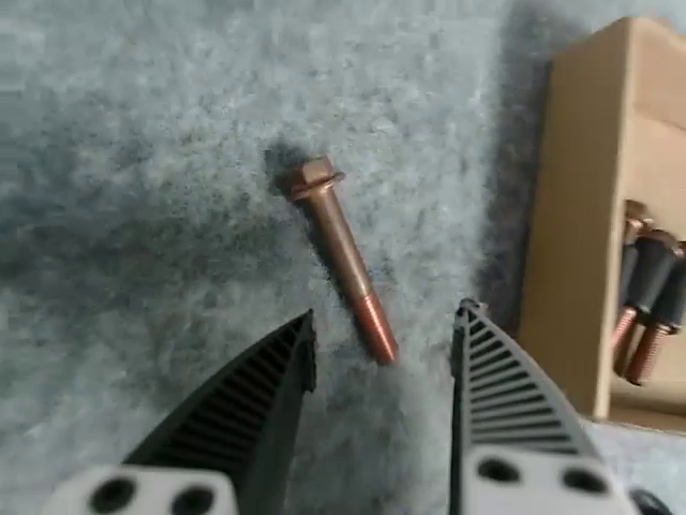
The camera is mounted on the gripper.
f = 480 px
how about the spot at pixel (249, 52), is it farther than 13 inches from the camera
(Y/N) N
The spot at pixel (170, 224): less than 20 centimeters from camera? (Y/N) Y
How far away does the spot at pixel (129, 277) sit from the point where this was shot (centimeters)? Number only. 13.6
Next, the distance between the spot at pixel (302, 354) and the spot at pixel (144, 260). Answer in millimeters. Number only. 55
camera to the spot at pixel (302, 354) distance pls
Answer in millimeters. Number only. 120
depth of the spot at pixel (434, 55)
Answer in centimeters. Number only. 18.9
